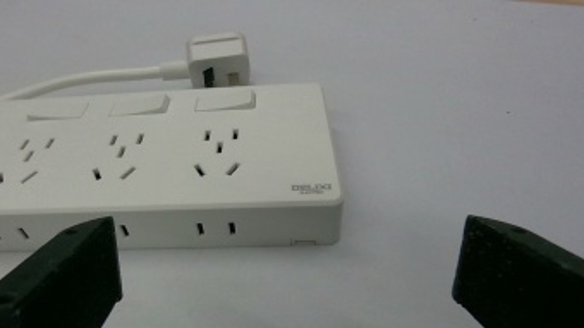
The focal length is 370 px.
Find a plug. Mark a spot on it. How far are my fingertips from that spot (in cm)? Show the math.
Where the fingertips would meet: pixel (281, 227), depth ≈ 11.2 cm
Plug: pixel (219, 60), depth ≈ 21.2 cm
Forward = object depth − fingertip depth = 21.2 − 11.2 = 10.0 cm
Right of the fingertips ≈ -2.7 cm
Down from the fingertips ≈ -8.9 cm
Total distance = √(forward² + right² + down²) = √(10.0² + (-2.7)² + (-8.9)²) = 13.7 cm
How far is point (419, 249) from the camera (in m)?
0.149
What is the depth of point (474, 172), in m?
0.176
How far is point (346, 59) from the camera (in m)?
0.258
